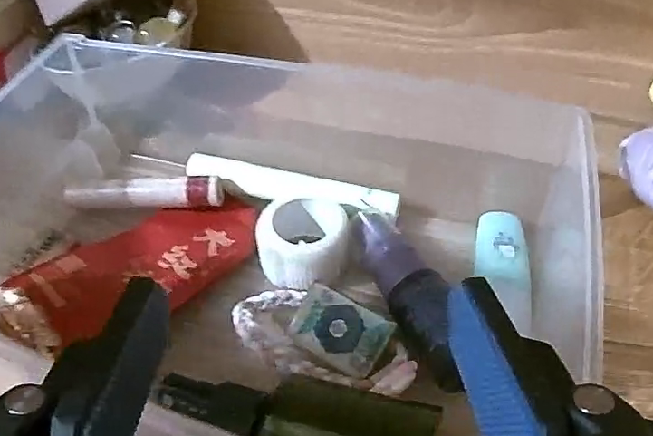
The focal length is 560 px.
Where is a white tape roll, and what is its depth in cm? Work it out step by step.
Position in the image: (302, 238)
Edges: (255, 243), (349, 243)
Size in the image = 349 − 255 = 94 px
Real size ≈ 3.8 cm
Depth = focal length × real size / size in the image = 560 × 3.8 / 94 = 22.6 cm
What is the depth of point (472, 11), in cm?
30.3
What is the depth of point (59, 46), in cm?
26.5
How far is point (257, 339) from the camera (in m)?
0.202
